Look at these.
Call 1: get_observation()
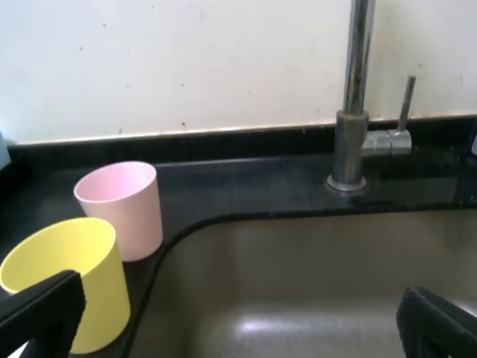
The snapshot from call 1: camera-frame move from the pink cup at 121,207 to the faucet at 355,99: 23.8 centimetres right, 11.6 centimetres up and 7.6 centimetres forward
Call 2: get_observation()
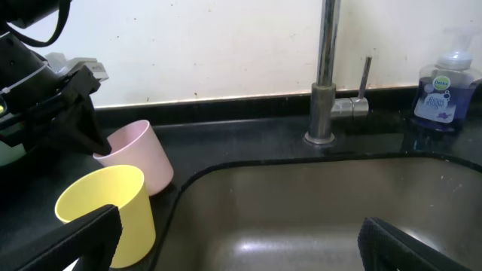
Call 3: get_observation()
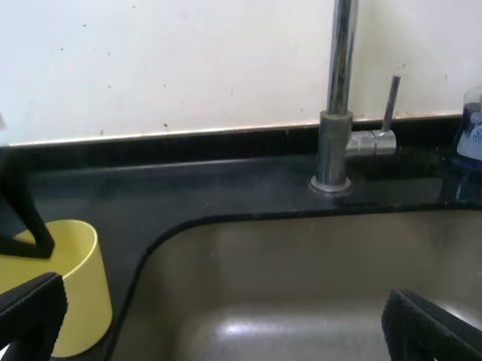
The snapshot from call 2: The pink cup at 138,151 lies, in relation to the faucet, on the left side of it in the image.
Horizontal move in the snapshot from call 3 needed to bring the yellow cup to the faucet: right.
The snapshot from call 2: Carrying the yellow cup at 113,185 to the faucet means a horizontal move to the right in the frame.
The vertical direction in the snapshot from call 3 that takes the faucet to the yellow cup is down.
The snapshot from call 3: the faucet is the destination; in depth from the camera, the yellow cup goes farther
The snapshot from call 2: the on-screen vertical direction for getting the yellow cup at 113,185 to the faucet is up
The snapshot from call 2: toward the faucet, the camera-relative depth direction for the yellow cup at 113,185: farther
